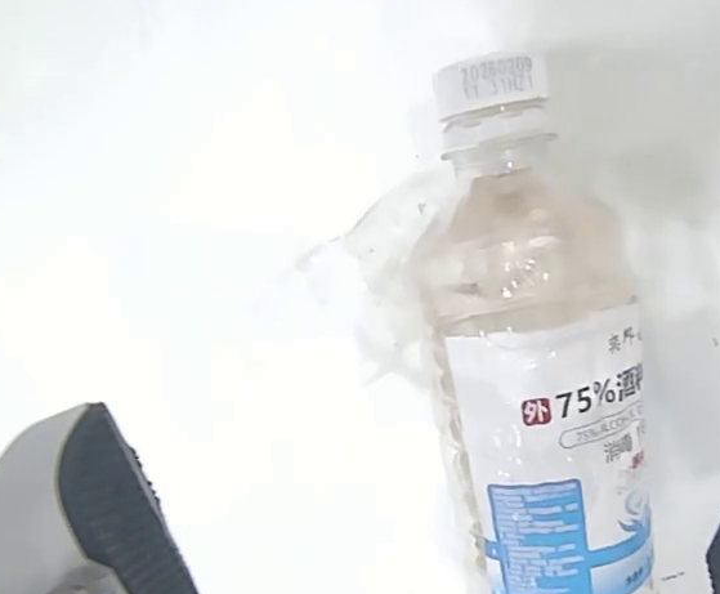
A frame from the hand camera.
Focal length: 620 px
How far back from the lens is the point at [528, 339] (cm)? Depth: 15.4 cm.
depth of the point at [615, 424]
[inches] That's 6.3 in.
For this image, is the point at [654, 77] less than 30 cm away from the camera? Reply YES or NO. YES.
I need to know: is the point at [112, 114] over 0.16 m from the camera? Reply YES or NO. YES.
